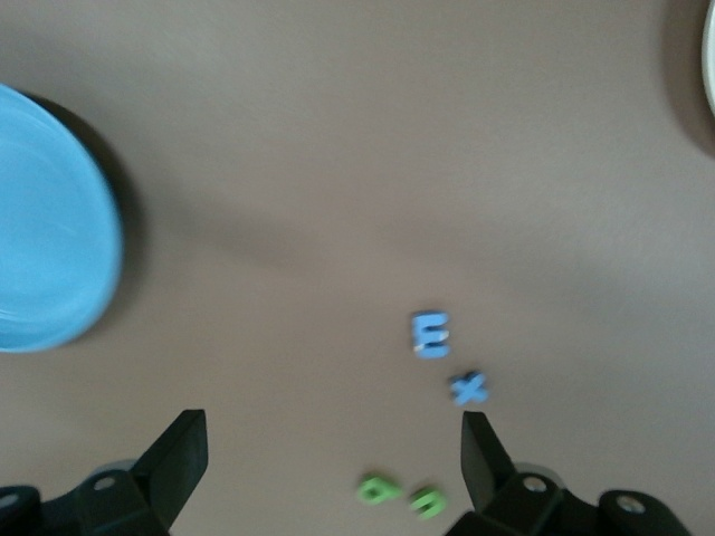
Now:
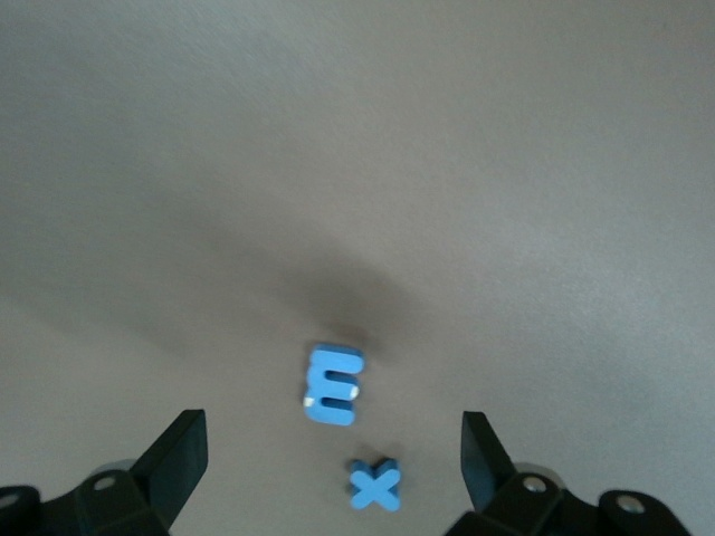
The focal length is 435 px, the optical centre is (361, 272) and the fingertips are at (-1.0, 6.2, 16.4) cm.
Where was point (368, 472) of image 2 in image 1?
[462, 382]
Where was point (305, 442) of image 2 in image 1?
[416, 373]
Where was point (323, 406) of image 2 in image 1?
[426, 349]
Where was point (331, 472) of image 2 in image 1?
[437, 388]
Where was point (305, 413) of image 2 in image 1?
[414, 355]
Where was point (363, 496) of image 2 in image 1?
[461, 397]
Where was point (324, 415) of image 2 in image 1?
[427, 354]
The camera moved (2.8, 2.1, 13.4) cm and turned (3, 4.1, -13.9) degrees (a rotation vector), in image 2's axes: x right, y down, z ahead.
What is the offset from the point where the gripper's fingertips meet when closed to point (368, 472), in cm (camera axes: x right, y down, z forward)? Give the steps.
In image 1: (462, 382)
Lens distortion: small
With the camera's turn undone = (462, 382) rotated by (-3, -4.1, 13.9) degrees = (399, 422)
Disparity in y = 422 - 472 = -50 px
Pixels from centre = 422 - 272 = 150 px
Depth = (focal length * move down - pixels from centre * move ahead) / disparity = (435 * 2.1 - 150 * 13.4) / (-50) = (913.5 - 2010) / (-50) = -1096.5 / (-50) = 21.9 cm
Right of the camera = (x - centre x) * depth / focal length = (368 - 361) * 21.9 / 435 = 0.4 cm
Down from the camera = (y - centre y) * depth / focal length = (472 - 272) * 21.9 / 435 = 10.1 cm
Offset = (right, down, depth) - fingertips = (0.4, 10.1, 21.9) - (-1.0, 6.2, 16.4) = (1.4, 3.9, 5.5) cm
Between the fingers? no
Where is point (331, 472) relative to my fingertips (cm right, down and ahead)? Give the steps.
In image 1: (437, 388)
Lens distortion: small
With the camera's turn undone = (437, 388) rotated by (-3, -4.1, 13.9) degrees = (374, 423)
Disparity in y = 423 - 472 = -49 px
Pixels from centre = 423 - 272 = 151 px
Depth = (focal length * move down - pixels from centre * move ahead) / disparity = (435 * 2.1 - 151 * 13.4) / (-49) = (913.5 - 2023.4) / (-49) = -1109.9 / (-49) = 22.7 cm
Right of the camera = (x - centre x) * depth / focal length = (331 - 361) * 22.7 / 435 = -1.6 cm
Down from the camera = (y - centre y) * depth / focal length = (472 - 272) * 22.7 / 435 = 10.4 cm
Offset = (right, down, depth) - fingertips = (-1.6, 10.4, 22.7) - (-1.0, 6.2, 16.4) = (-0.6, 4.2, 6.3) cm
Between the fingers? no
